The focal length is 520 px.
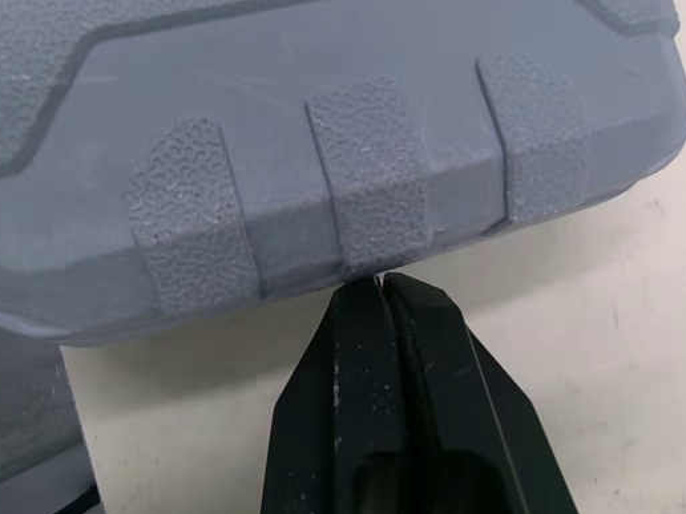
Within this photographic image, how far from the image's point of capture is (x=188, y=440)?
0.105m

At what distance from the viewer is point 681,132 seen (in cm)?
8.5

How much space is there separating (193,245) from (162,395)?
0.161 ft

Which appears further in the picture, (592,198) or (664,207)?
(664,207)

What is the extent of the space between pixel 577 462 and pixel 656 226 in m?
0.056

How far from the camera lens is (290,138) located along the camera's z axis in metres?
0.071

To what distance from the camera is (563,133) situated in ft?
0.253

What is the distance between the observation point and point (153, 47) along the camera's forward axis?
0.227 feet

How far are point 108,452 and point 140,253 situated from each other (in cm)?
5.6

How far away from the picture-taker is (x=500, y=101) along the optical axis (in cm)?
7.6

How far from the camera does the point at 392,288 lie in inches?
3.32

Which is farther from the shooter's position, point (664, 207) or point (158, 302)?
point (664, 207)

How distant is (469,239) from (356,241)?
0.022 m

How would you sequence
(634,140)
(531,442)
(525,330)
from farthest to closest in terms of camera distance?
(525,330) > (634,140) > (531,442)

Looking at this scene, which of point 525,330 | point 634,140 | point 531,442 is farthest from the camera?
point 525,330

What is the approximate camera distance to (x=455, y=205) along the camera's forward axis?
0.077 metres

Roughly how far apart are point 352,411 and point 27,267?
4.5 cm

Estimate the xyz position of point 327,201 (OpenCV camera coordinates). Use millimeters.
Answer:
(-2, -7, 71)

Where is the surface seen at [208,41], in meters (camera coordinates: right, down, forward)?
(-0.018, -0.029, 0.070)

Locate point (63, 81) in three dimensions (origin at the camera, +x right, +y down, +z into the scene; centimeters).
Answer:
(-3.7, -2.3, 6.7)

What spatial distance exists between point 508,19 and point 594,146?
0.024 m

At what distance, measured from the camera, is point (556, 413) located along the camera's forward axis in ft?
0.371

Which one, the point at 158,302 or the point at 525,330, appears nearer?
the point at 158,302
